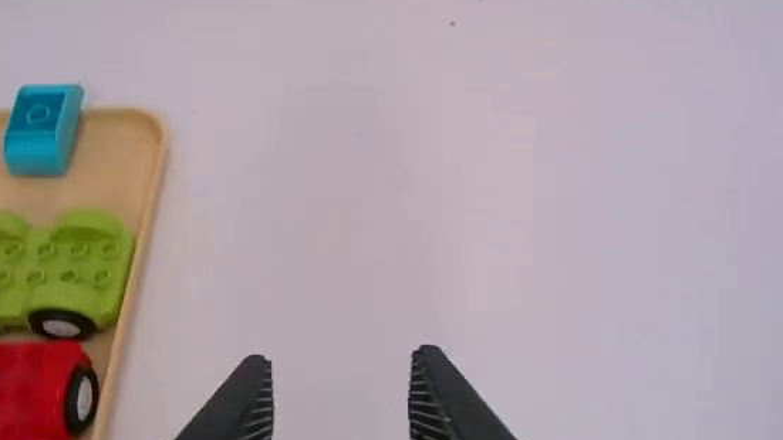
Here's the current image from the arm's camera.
Query: Can u tell how long the blue block is
A: 18 cm
B: 6 cm
C: 3 cm
D: 10 cm
Result: B
Query: Estimate the camera's range to the blue block.
A: 4 cm
B: 7 cm
C: 16 cm
D: 32 cm
Result: D
